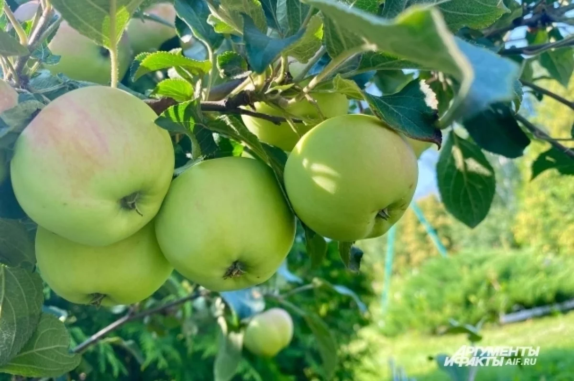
How far would I have to move to get from the spot at pixel 484,91 to the green leaf located at 465,180 in a straight line? Roughly is fine. Reply in plain English.
Answer:
Straight-line distance, the spot at pixel 484,91 to the green leaf located at 465,180: 31 cm.
Camera-to-green leaf located at 465,180 range? Roughly is fine. Use a full sentence.
Answer:
The z-distance from the camera to the green leaf located at 465,180 is 53 cm.
Work out how far the spot at pixel 189,239 is from the camera's viewpoint. Roughly is fine. Use a full sentence.
Answer:
The spot at pixel 189,239 sits 33 cm from the camera.
Which has the larger distance to the camera, the spot at pixel 484,91 or the spot at pixel 449,178? Use a full sentence.
Answer:
Of the spot at pixel 484,91 and the spot at pixel 449,178, the more remote from the camera is the spot at pixel 449,178.
Find the depth of the spot at pixel 168,208. Roughly is fine. Use a full sentence.
Answer:
Looking through the camera, the spot at pixel 168,208 is about 33 cm away.
Tell me how far it is between the spot at pixel 449,178 and the spot at pixel 168,208. Roughly is fine. Use a full sentence.
Answer:
Taking depth into account, the spot at pixel 449,178 and the spot at pixel 168,208 are 25 cm apart.
